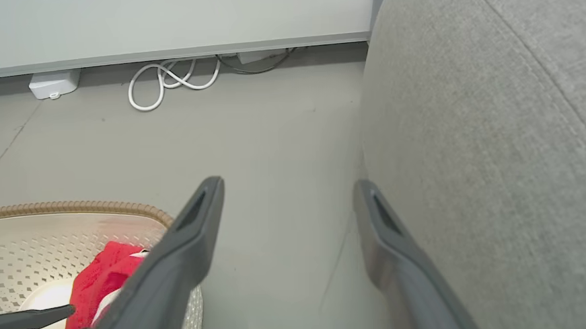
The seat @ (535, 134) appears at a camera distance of 0.131m.
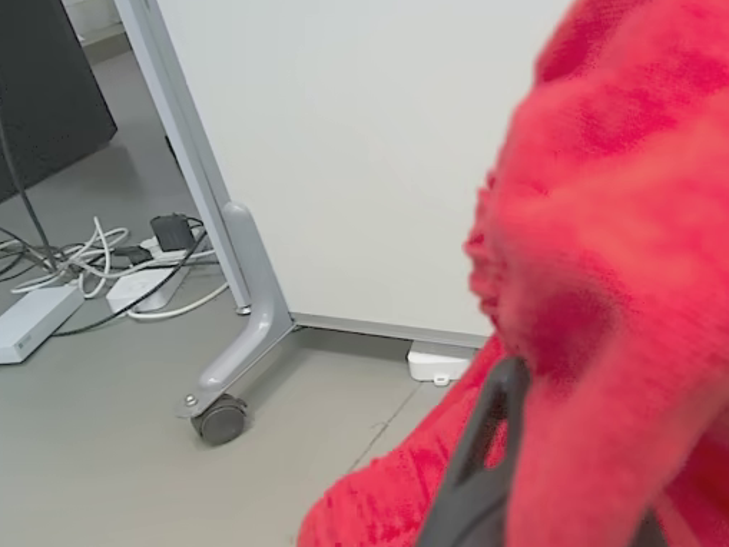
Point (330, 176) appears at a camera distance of 0.840m.
